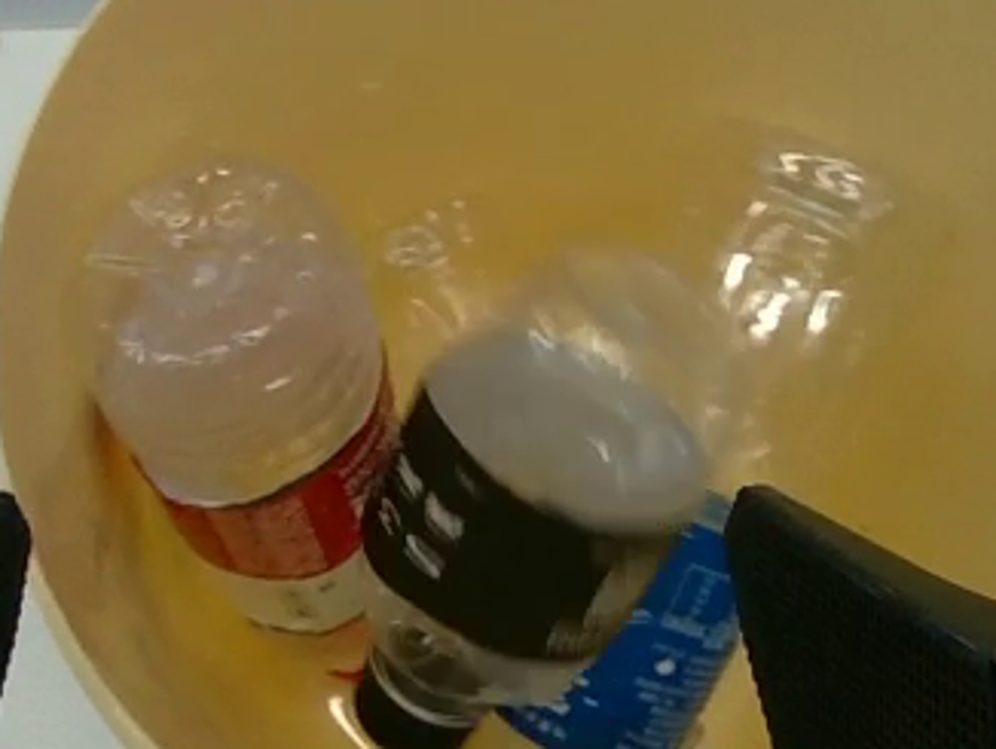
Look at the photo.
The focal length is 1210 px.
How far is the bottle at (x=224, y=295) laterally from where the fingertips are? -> left by 1.3 inches
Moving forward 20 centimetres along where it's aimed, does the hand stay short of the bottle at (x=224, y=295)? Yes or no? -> no
